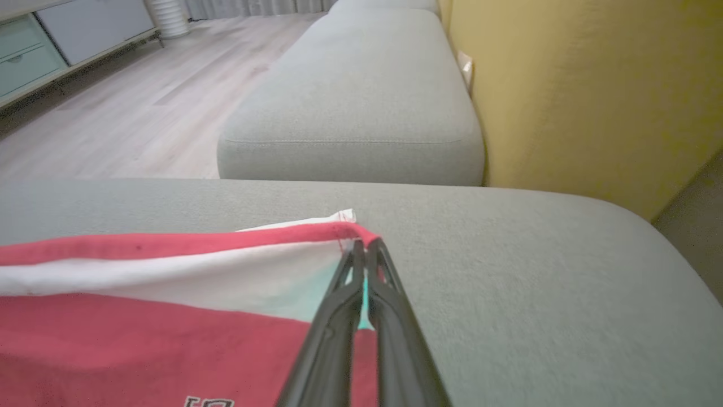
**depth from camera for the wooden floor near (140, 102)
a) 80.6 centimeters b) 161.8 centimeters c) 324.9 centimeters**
b) 161.8 centimeters

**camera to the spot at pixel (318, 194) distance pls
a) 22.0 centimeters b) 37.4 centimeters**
b) 37.4 centimeters

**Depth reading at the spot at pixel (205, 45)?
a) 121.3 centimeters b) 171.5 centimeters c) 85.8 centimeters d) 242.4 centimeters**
d) 242.4 centimeters

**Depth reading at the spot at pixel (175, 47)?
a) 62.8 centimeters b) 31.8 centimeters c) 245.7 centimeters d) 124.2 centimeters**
c) 245.7 centimeters

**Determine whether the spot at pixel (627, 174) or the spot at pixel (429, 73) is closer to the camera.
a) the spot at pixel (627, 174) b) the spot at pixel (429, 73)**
a) the spot at pixel (627, 174)

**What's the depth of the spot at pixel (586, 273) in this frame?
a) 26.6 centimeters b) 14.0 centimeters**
a) 26.6 centimeters

